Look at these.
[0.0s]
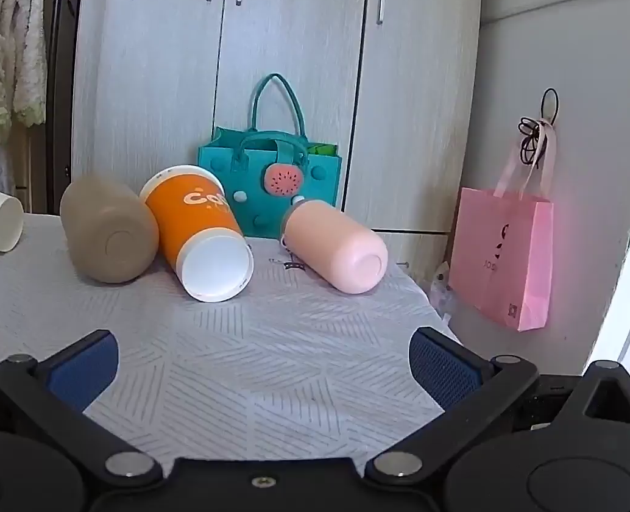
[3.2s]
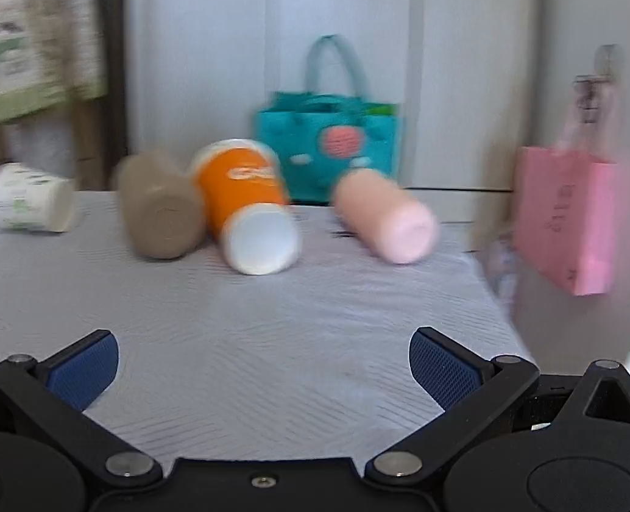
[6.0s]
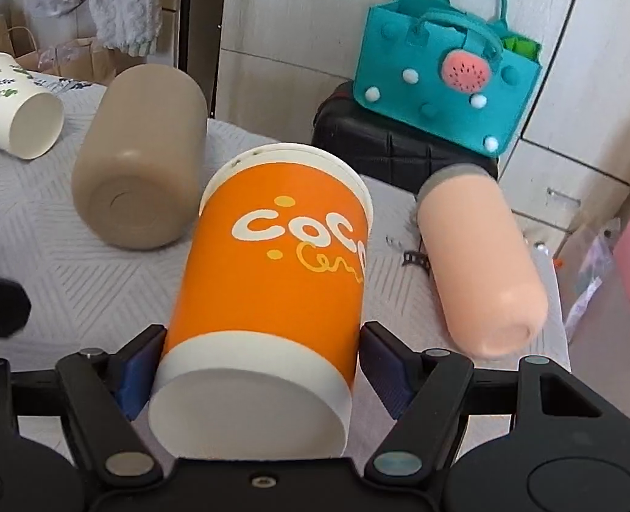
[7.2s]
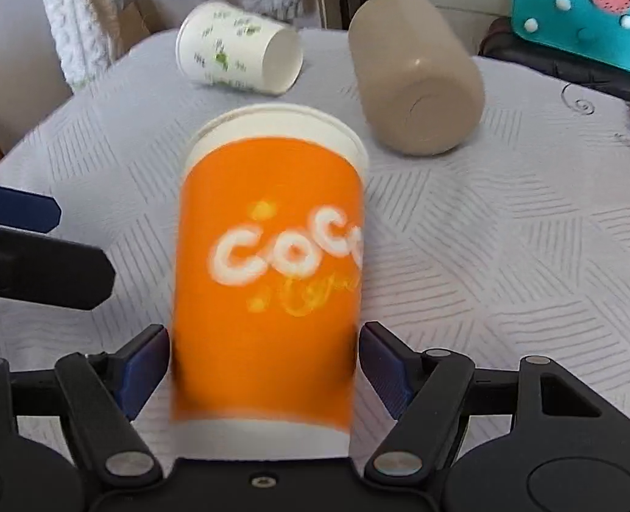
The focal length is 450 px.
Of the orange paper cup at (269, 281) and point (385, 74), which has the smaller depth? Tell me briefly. I'd say the orange paper cup at (269, 281).
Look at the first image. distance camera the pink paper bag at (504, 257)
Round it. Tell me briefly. Close to 36 inches.
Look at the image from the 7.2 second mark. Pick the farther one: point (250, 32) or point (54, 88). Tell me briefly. That's point (54, 88).
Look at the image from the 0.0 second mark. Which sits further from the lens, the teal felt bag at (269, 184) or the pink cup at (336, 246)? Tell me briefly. The teal felt bag.
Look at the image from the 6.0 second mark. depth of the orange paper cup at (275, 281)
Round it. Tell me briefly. Depth: 5 inches.
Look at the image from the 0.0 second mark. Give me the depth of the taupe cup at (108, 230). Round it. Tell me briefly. The depth is 13 inches.
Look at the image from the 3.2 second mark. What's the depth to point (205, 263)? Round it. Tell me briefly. About 15 inches.
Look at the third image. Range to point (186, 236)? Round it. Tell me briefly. 10 inches or so.
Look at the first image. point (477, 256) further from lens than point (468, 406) yes
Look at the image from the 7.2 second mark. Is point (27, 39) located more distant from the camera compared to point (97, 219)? yes
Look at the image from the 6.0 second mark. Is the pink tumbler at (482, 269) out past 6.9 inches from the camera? yes
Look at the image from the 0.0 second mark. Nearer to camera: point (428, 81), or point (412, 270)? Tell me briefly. Point (428, 81) is the nearer one.
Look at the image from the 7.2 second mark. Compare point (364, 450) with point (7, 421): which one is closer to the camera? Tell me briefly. It looks like point (7, 421) is nearer.
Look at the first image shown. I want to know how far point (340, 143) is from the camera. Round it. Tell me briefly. Its depth is about 45 inches.
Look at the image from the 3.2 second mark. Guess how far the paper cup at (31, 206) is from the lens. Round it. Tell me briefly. The paper cup at (31, 206) sits about 14 inches away.
